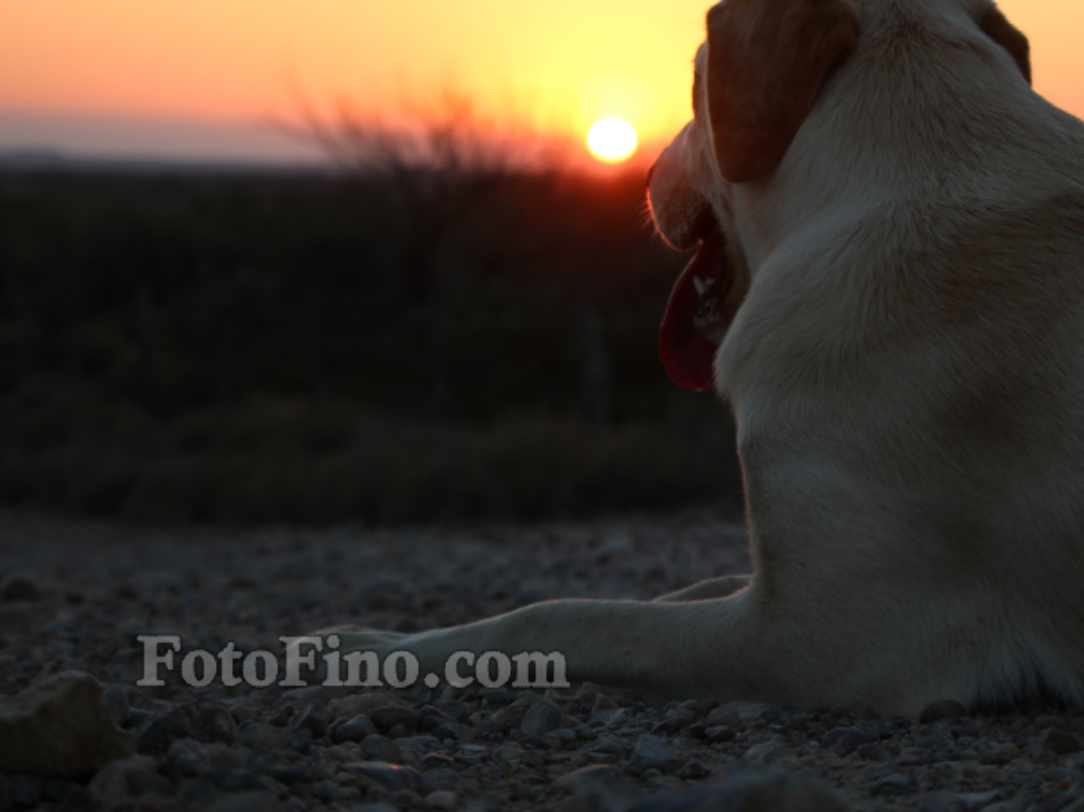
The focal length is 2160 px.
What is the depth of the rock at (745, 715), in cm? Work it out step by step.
Edge pixels: (708, 713), (777, 713)
True size ~ 3.4 cm
Apparent size = 777 - 708 = 69 px
Distance = focal length * true size / apparent size = 2160 * 3.4 / 69 = 106.4 cm
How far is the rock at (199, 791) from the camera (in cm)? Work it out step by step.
Edge pixels: (175, 792), (222, 792)
True size ~ 2.0 cm
Apparent size = 222 - 175 = 47 px
Distance = focal length * true size / apparent size = 2160 * 2.0 / 47 = 91.9 cm
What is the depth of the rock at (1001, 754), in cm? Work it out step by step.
Edge pixels: (979, 761), (1018, 748)
True size ~ 1.9 cm
Apparent size = sqrt((1018 - 979)**2 + (761 - 748)**2) = 41 px
Distance = focal length * true size / apparent size = 2160 * 1.9 / 41 = 100.1 cm
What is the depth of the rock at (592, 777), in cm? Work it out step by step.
Edge pixels: (554, 786), (619, 768)
True size ~ 3.1 cm
Apparent size = sqrt((619 - 554)**2 + (786 - 768)**2) = 67 px
Distance = focal length * true size / apparent size = 2160 * 3.1 / 67 = 99.9 cm
